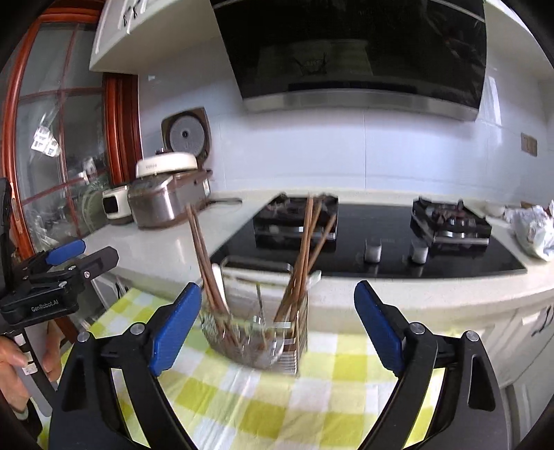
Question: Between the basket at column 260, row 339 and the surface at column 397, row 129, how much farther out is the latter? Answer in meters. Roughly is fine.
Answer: My estimate is 0.42 m.

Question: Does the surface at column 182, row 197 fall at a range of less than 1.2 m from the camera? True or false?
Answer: True.

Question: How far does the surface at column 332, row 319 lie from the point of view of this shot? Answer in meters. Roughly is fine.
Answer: 0.31 m or so.

